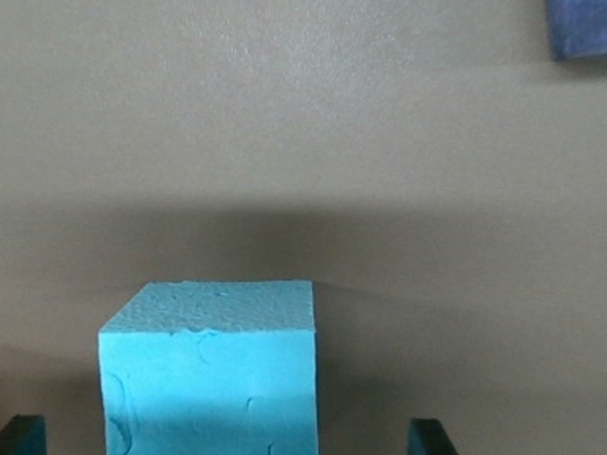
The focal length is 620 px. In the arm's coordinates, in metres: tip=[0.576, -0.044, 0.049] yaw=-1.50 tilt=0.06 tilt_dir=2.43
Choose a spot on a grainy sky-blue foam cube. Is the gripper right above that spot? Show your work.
Grainy sky-blue foam cube: pixel (208, 363)
Spot straight below the gripper: (229, 432)
Error right in the picture ~ -0.005 m
Error up in the picture ~ 0.019 m
Picture right, in the arm's axes = (cos(yaw), sin(yaw)) = (cos(-1.50), sin(-1.50)) = (0.071, -0.997)
Picture up, in the arm's axes = (-sin(yaw), cos(yaw)) = (0.997, 0.071)
Move = error right * picture right + error up * picture up = -0.005 * (0.071, -0.997) + 0.019 * (0.997, 0.071) = (0.019, 0.006) m
Target = tip + move = (0.576, -0.044) + (0.019, 0.006) = (0.595, -0.038) m
Distance to move = sqrt(0.019**2 + 0.006**2) = 0.01992 m
Lined up (within 0.02 m)? 0.01992 < 0.02, so yes
